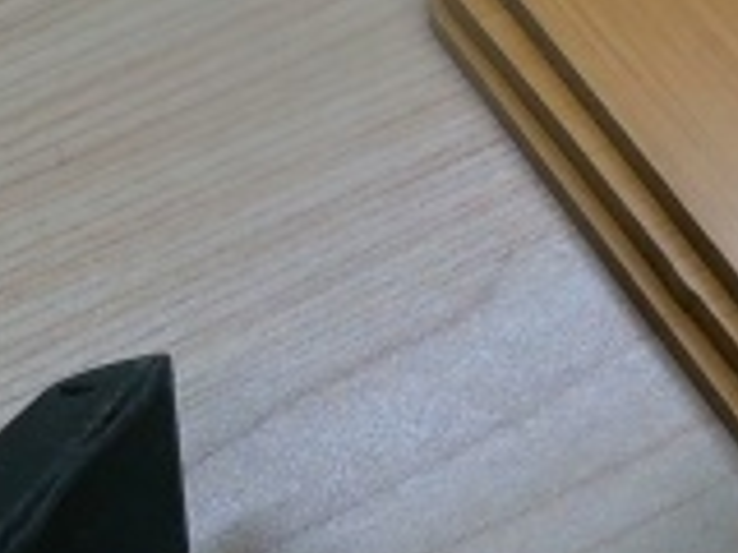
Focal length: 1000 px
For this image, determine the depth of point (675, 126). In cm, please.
Looks like 13 cm.
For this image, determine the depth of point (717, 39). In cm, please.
Looks like 14 cm.
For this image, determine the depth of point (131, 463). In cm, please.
Looks like 8 cm.
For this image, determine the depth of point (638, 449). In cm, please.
Looks like 11 cm.
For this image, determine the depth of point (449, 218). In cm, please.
Looks like 13 cm.
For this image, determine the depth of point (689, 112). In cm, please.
Looks like 13 cm.
